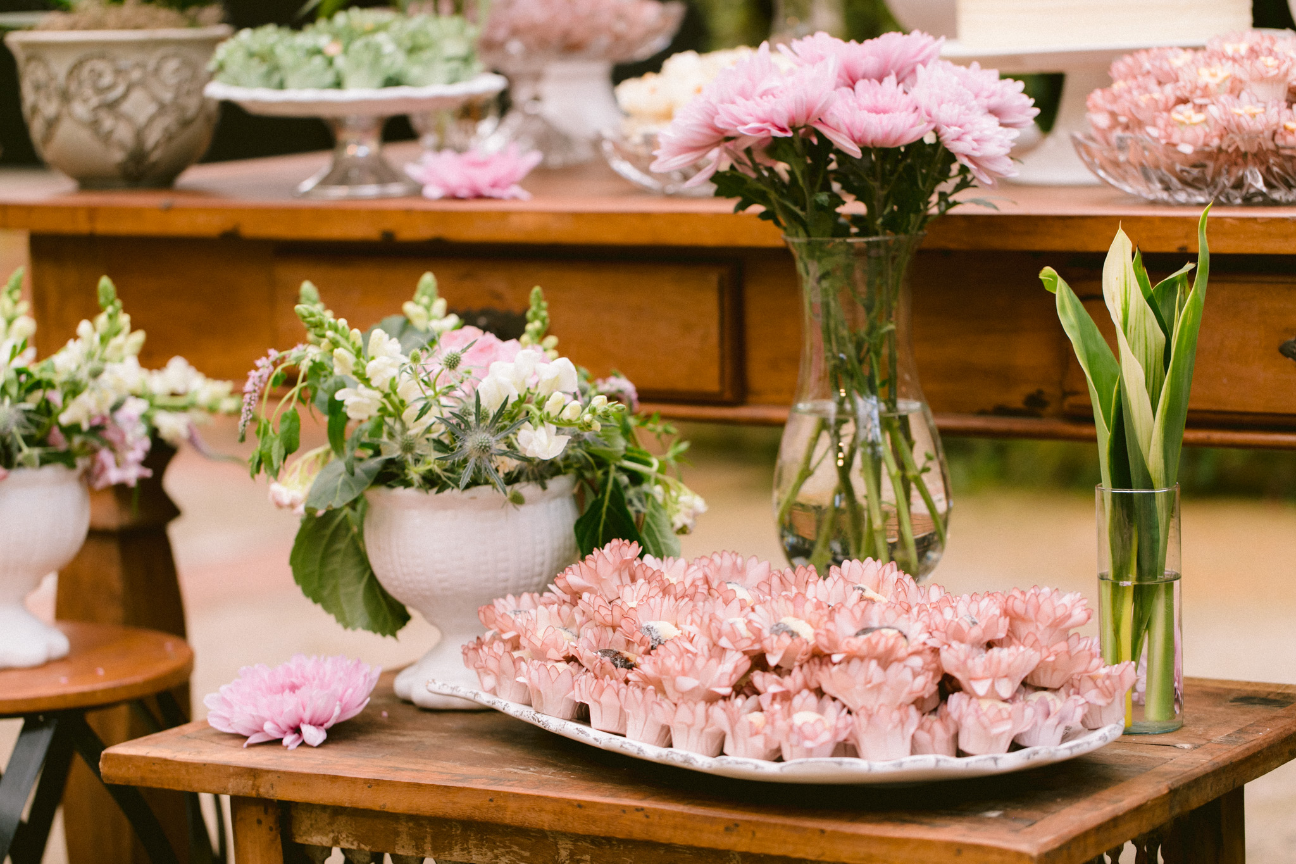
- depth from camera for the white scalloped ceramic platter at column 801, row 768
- I'd estimate 1294 millimeters.
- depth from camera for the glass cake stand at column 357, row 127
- I'd estimate 2132 millimeters.
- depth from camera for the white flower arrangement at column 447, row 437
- I'd estimate 1539 millimeters.
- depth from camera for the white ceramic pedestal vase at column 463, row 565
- I'd estimate 1567 millimeters.
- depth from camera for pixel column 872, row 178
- I'd estimate 1590 millimeters.
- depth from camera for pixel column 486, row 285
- I'd estimate 1967 millimeters.
